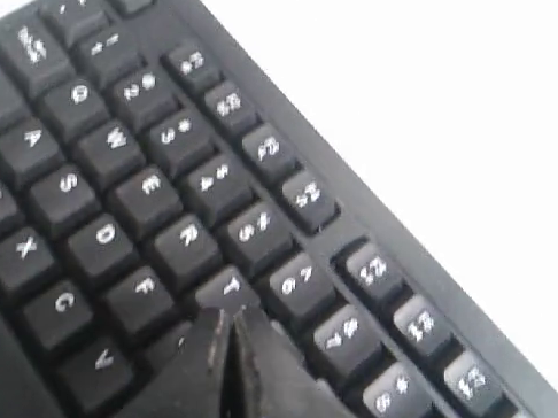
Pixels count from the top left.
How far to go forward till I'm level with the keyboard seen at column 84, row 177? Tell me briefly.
That'd be 2.4 inches.
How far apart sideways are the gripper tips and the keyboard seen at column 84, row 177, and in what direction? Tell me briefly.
I'd say 1.6 inches to the left.
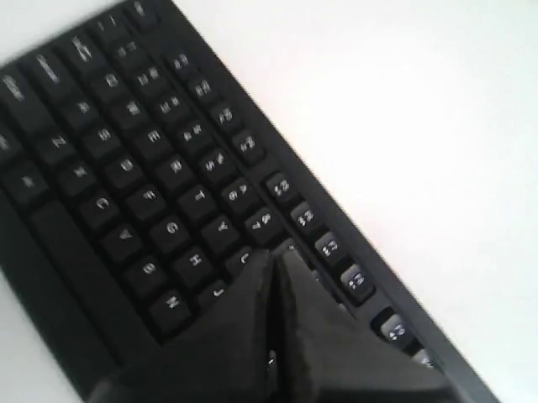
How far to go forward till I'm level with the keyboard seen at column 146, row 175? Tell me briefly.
That'd be 3.6 inches.
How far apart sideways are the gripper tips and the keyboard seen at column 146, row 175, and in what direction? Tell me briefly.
I'd say 2.4 inches to the left.
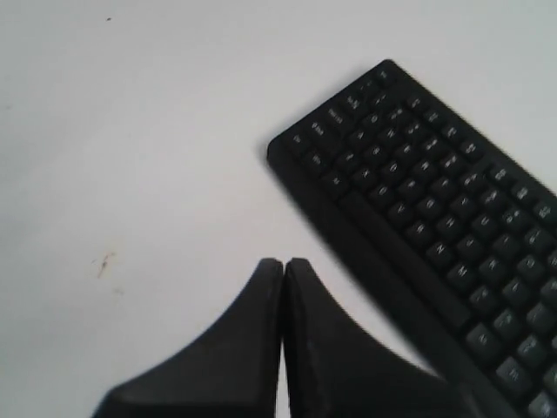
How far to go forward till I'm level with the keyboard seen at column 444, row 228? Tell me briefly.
That'd be 6.7 inches.
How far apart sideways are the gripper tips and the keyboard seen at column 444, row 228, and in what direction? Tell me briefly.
I'd say 4.6 inches to the right.
